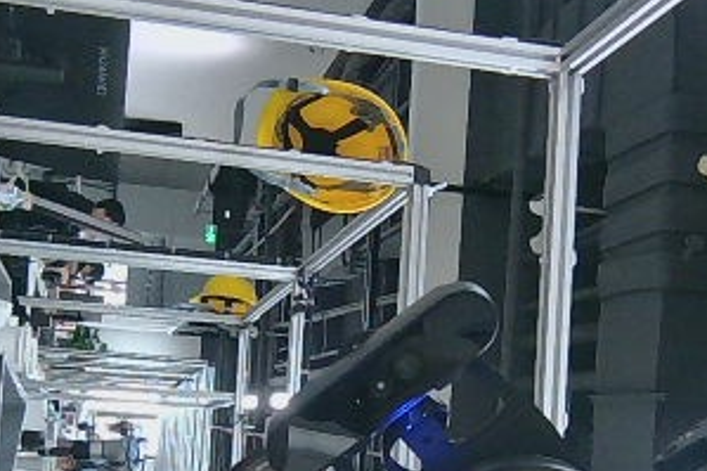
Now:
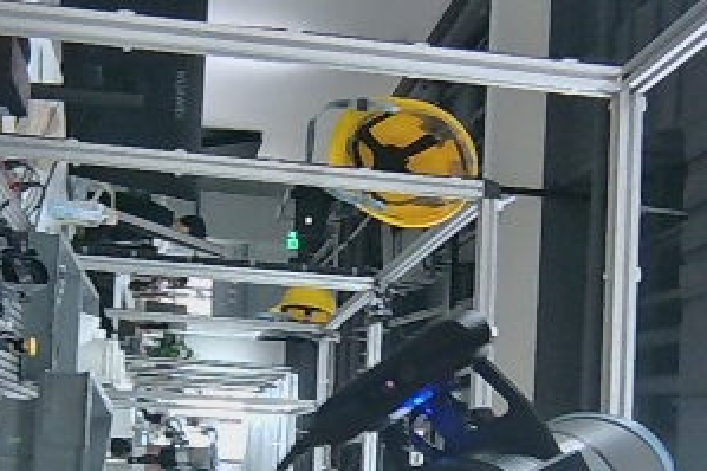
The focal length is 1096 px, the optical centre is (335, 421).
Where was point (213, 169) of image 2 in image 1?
[137, 146]
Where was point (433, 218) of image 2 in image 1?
[362, 205]
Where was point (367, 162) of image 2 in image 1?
[296, 144]
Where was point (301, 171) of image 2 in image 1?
[228, 152]
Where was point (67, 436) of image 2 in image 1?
out of view
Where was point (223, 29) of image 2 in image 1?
out of view
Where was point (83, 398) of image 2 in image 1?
out of view
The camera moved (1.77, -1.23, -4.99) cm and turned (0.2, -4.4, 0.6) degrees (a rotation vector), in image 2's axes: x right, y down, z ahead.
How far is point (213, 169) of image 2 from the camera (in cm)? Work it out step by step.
Match in image 1: (137, 146)
Lens distortion: small
Without the rotation = (137, 146) rotated by (-0.2, 4.4, -0.6) degrees = (220, 155)
Shift in y = 155 − 169 = -14 px
Pixels from centre = 155 − 421 = -266 px
Depth = (focal length × move down − pixels from centre × move ahead) / shift = (1096 × (-1.23) − (-266) × (-4.99)) / (-14) = (-1348.08 − 1327.34) / (-14) = -2675.42 / (-14) = 191.1 cm
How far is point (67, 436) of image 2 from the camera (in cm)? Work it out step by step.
Match in image 1: out of view, so can't triangulate
Depth ≈ 216.0 cm
